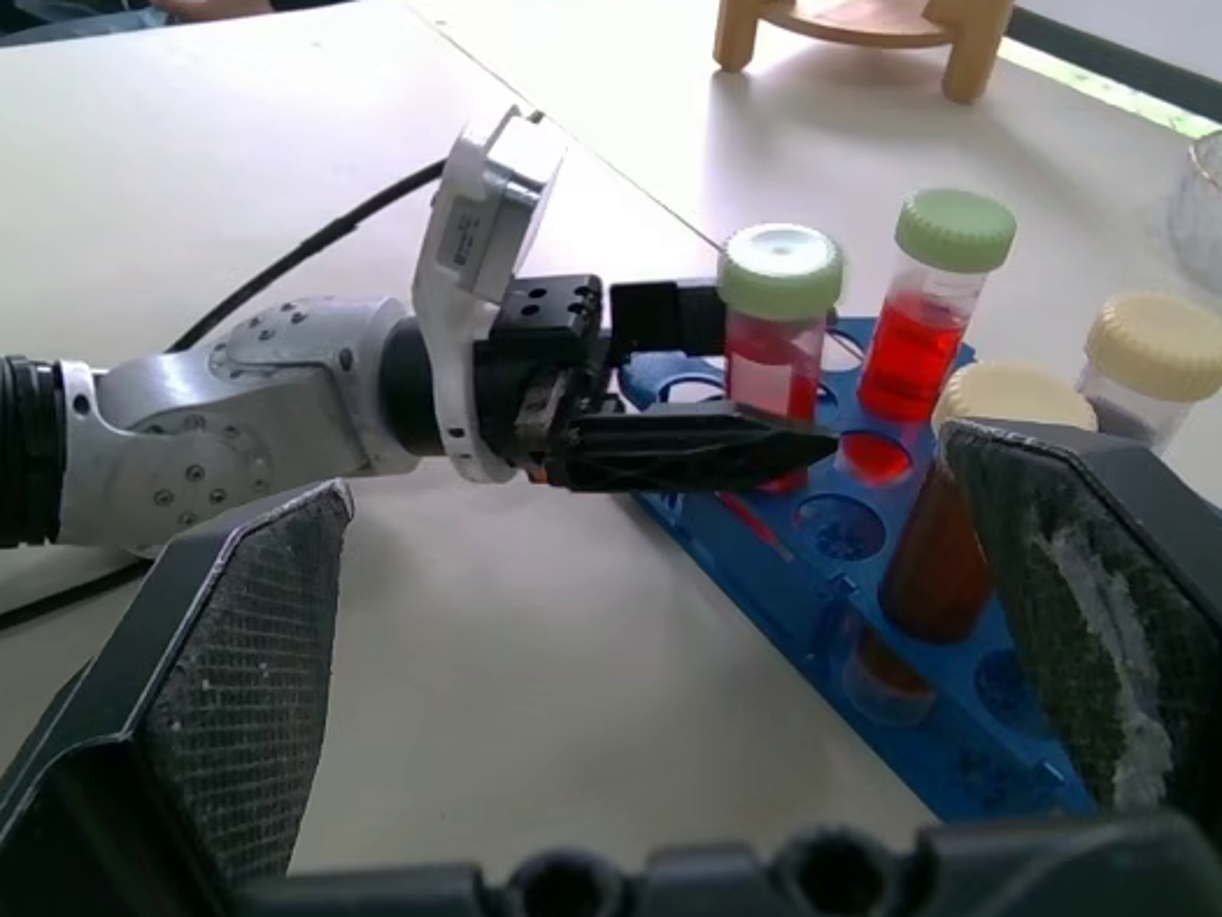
- Am I right that the green cap at pixel [953, 231] is wider than 0.67 inches? (Y/N)
- Y
